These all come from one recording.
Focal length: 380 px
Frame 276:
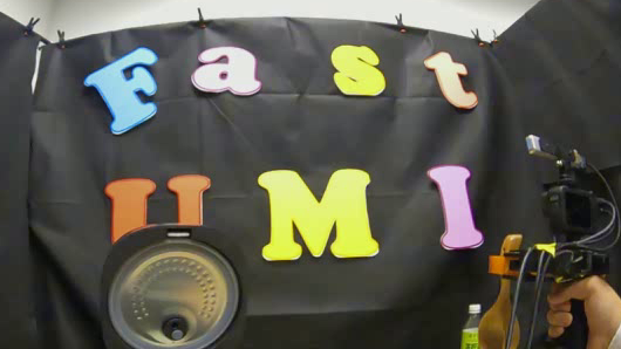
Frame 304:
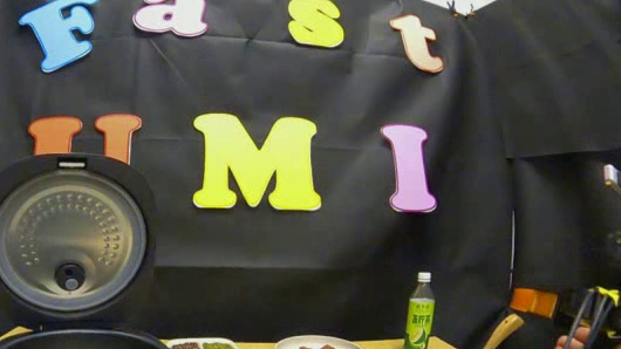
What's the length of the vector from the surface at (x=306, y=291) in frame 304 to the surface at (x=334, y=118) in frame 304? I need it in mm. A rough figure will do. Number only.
565
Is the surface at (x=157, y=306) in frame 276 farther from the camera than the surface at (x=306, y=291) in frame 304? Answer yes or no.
no
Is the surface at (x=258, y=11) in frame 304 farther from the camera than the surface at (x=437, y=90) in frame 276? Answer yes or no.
no
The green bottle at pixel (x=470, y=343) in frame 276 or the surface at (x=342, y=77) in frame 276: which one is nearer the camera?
green bottle at pixel (x=470, y=343) in frame 276
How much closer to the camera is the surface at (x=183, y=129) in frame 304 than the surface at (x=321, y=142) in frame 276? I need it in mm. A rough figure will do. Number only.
223
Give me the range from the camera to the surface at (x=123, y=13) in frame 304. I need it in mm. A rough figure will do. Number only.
977
